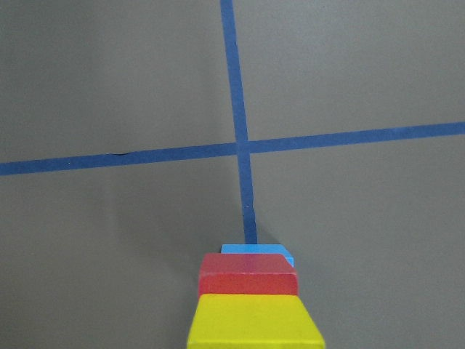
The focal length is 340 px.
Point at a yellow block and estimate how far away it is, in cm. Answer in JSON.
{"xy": [229, 321], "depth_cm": 14.0}
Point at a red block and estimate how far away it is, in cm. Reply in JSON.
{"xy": [227, 273], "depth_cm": 17.1}
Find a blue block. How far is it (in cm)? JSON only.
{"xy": [229, 247], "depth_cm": 26.0}
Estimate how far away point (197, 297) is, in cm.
26.6
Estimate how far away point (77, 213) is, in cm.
26.5
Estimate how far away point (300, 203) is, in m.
0.268
